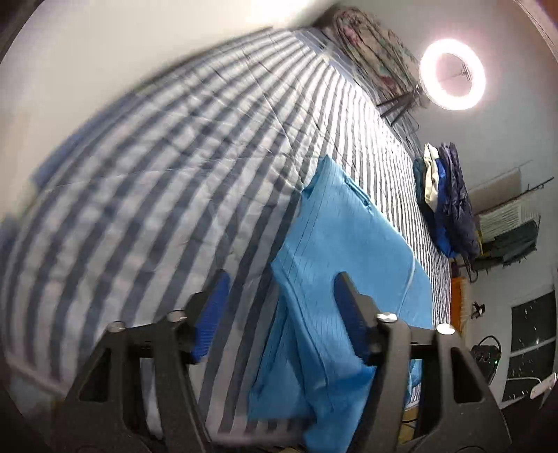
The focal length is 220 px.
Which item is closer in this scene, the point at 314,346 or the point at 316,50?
the point at 314,346

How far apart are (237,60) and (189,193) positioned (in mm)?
222

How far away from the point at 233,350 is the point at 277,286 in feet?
0.214

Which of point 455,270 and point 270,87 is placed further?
point 455,270

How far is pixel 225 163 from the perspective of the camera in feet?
0.587

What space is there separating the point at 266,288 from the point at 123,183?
0.448 ft

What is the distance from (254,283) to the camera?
163 millimetres

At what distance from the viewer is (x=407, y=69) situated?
2.497ft

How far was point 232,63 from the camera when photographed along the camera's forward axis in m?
0.228

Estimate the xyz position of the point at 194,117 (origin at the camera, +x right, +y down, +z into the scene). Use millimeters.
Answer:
(-79, -97, 171)

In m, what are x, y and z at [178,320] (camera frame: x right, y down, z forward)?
(-0.039, 0.038, 0.070)

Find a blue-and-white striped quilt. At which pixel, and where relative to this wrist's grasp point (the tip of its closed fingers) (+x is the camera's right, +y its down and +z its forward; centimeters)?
[157,192], offset (-8.8, -5.6, 0.6)

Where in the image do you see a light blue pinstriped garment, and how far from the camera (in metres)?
(348, 237), 0.189 metres

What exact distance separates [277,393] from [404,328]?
115 millimetres

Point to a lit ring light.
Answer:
(451,73)

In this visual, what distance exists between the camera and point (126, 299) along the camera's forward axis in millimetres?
103

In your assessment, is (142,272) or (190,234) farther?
(190,234)

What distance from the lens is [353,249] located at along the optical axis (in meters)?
0.189

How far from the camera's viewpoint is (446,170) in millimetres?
475

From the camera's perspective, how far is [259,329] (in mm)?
152
